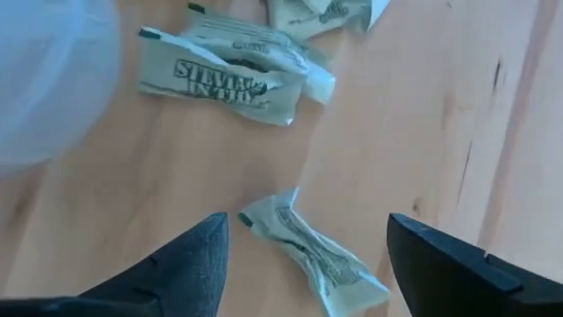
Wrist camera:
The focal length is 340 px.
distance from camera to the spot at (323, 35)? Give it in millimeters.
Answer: 140 mm
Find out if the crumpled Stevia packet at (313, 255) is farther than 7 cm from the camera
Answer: yes
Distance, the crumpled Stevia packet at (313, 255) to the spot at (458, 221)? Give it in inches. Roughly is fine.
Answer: 3 in
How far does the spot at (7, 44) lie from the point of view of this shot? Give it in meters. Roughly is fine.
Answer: 0.12 m
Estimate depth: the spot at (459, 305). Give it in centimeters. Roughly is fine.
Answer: 7 cm
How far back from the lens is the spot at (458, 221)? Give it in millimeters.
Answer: 148 mm
